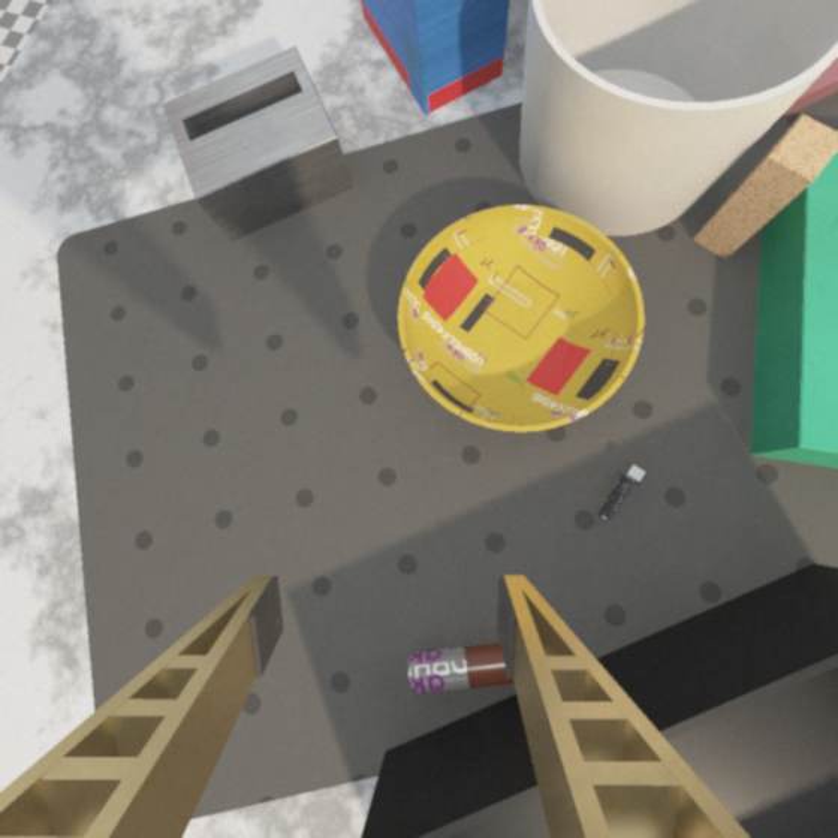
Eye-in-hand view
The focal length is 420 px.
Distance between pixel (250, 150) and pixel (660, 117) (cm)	16 cm
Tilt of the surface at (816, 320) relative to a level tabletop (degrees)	0°
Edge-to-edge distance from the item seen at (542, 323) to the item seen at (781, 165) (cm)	5 cm
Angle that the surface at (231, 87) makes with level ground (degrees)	0°
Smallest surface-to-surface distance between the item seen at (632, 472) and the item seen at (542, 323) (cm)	3 cm
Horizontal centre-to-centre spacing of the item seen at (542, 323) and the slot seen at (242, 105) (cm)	16 cm
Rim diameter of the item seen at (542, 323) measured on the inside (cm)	9 cm
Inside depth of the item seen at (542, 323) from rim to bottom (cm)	2 cm
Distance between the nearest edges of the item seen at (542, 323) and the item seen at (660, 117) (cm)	1 cm
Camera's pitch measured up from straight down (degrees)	12°
